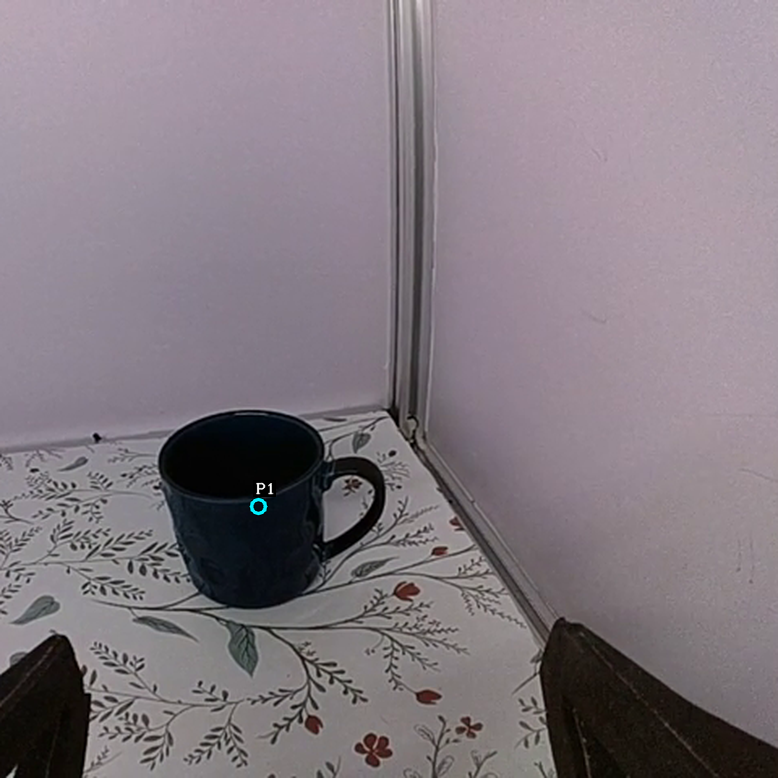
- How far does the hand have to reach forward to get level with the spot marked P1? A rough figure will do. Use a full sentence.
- The forward distance from the fingertips along the gripper's pointing direction to the spot marked P1 is 15 centimetres.
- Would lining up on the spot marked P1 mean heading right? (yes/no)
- no
